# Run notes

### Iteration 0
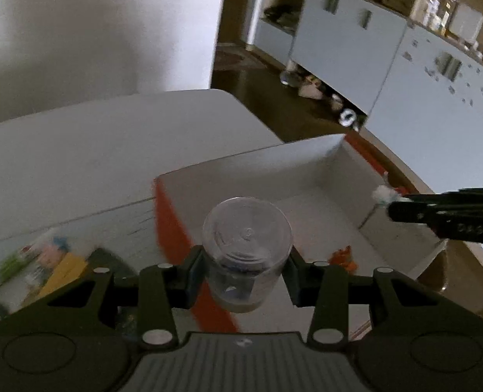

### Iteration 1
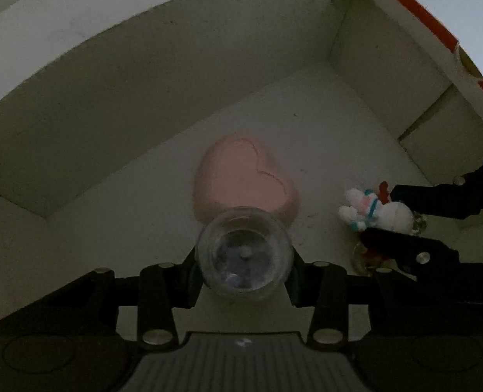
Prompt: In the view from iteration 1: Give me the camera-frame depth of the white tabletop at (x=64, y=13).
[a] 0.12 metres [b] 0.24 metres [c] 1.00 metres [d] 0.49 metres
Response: [b]

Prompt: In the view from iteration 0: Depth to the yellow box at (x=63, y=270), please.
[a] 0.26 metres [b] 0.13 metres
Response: [a]

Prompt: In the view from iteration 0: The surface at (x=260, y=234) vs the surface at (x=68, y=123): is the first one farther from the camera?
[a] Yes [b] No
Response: [b]

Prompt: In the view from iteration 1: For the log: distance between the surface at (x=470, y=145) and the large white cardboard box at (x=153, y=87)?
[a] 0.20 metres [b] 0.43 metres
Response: [a]

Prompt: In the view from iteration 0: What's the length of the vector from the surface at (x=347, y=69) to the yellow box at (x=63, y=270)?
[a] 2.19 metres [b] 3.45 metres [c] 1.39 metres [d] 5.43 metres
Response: [a]

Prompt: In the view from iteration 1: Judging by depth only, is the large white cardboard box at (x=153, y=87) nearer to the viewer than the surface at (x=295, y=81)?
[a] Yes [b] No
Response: [a]

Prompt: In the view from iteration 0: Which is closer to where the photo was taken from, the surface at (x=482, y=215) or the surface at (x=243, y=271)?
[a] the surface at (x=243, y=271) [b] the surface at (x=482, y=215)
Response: [a]

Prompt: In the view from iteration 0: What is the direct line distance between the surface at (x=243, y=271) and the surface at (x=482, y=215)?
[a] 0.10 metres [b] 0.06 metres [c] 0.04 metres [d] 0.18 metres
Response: [d]

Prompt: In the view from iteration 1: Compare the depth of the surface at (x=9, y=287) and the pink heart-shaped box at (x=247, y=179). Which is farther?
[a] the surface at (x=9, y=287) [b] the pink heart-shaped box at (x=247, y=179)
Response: [b]

